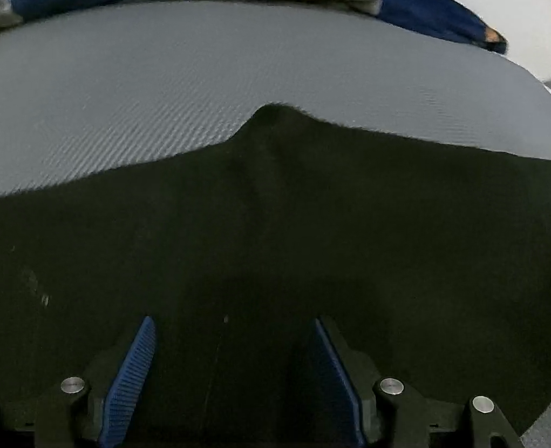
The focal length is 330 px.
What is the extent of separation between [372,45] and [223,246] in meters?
0.343

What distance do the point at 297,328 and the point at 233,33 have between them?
0.310 meters

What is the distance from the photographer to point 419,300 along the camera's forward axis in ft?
0.483

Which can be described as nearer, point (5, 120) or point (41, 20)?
point (5, 120)

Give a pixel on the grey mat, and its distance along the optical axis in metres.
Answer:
[100,99], 0.215 metres

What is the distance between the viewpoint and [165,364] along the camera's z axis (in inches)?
4.40

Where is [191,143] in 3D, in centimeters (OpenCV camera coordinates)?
(-5.1, -5.0, 19.6)

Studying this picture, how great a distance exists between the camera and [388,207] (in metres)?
0.177

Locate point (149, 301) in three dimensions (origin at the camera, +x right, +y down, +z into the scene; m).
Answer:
(-0.050, 0.031, 0.123)

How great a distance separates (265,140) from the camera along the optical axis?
0.604ft

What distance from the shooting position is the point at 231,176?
0.168 m

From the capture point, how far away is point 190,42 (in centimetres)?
28.8

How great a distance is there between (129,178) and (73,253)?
0.166 feet

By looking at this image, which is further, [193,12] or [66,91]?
[193,12]

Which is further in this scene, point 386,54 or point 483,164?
point 386,54

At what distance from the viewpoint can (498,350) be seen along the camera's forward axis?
0.458 ft

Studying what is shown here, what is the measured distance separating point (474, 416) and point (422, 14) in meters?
0.561

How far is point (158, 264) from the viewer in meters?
0.133
